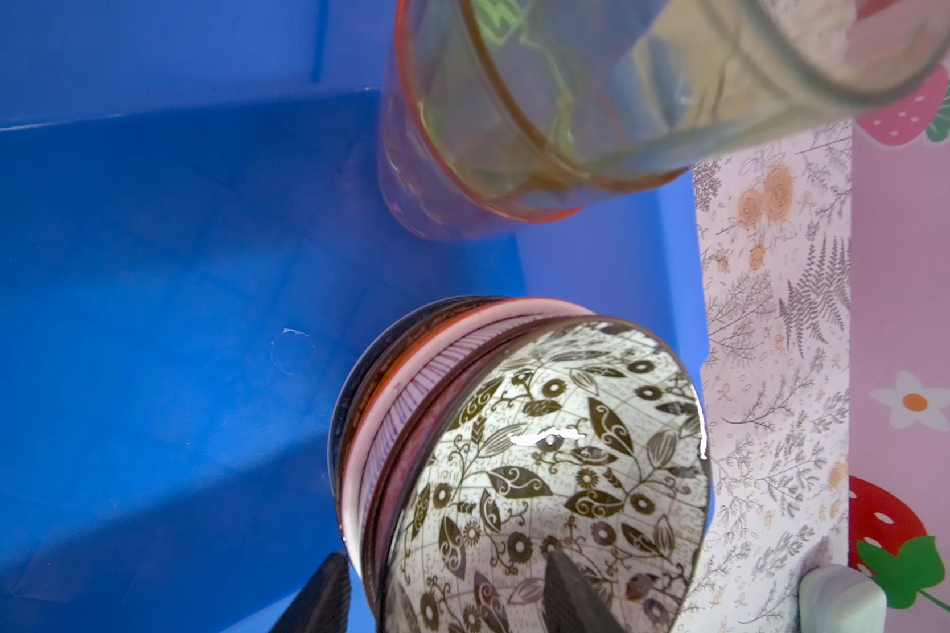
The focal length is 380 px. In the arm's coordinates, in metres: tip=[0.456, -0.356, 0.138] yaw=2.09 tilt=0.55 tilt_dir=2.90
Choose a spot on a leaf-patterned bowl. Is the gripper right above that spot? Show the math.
Leaf-patterned bowl: pixel (558, 469)
Where the gripper would land: (357, 440)
Error right in the image ≈ 0.064 m
Error up in the image ≈ 0.003 m
Image right, in the arm's axes = (cos(yaw), sin(yaw)) = (cos(2.09), sin(2.09)) = (-0.496, 0.868)
Image up, in the arm's axes = (-sin(yaw), cos(yaw)) = (-0.868, -0.496)
Move = error right × image right + error up × image up = 0.064 × (-0.496, 0.868) + 0.003 × (-0.868, -0.496) = (-0.034, 0.054) m
New position = tip + move = (0.456, -0.356) + (-0.034, 0.054) = (0.422, -0.302) m
Distance to move = √((-0.034)² + 0.054²) = 0.064 m
Lined up (within 0.02 m)? 0.064 ≥ 0.02, so no
